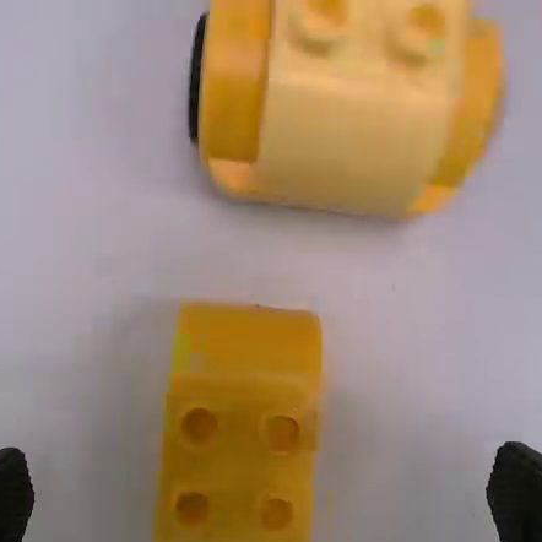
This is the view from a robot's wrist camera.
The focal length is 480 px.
Select right or left: which side of the yellow curved block at [367, 115] is the gripper on in the image?
[a] right [b] left
Answer: b
If the robot picked up the small yellow block at [233, 502] and carried it over to the yellow curved block at [367, 115], would it move up or down in the image?
[a] down [b] up
Answer: b
In the photo, is the small yellow block at [233, 502] right or left of the yellow curved block at [367, 115]?
[a] left [b] right
Answer: a
